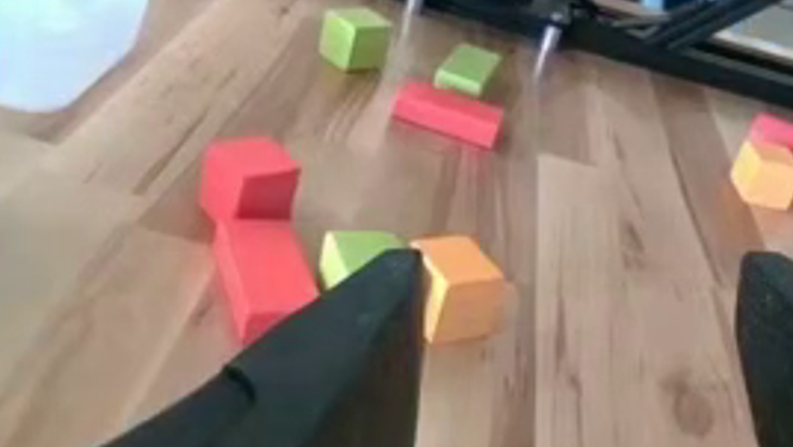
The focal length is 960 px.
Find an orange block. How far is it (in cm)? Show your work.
Pixel: (466, 303)
Edge pixels: (457, 237), (471, 339)
Size in the image = sqrt((471 - 457)^2 + (339 - 237)^2) = 103 px
True size: about 4.1 cm
Depth = focal length * true size / size in the image = 960 * 4.1 / 103 = 38.2 cm
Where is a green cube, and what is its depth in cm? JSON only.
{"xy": [356, 37], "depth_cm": 57.8}
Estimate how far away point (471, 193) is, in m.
0.494
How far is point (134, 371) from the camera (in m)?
0.315
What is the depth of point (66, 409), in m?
0.291
